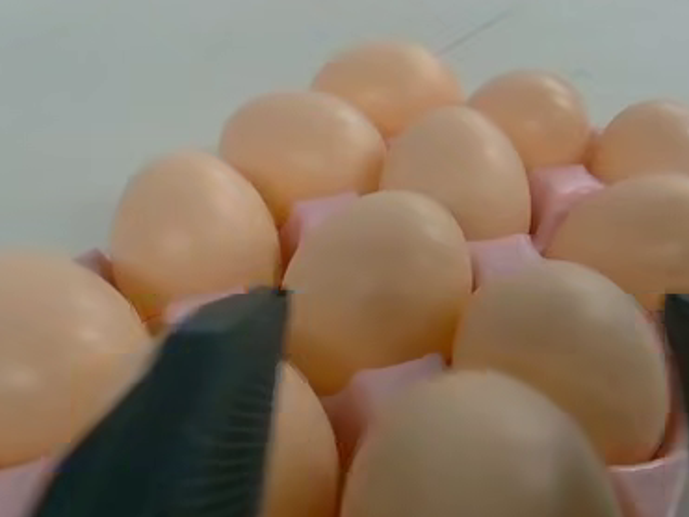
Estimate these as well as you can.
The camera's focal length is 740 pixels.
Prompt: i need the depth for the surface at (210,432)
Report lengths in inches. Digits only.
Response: 2.8

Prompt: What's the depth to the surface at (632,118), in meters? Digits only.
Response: 0.194

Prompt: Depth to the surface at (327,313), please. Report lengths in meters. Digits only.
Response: 0.138

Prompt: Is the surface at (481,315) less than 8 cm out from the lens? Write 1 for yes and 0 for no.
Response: 0

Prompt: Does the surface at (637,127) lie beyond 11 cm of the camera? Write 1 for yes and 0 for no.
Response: 1

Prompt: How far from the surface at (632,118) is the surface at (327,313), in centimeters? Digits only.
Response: 11.0

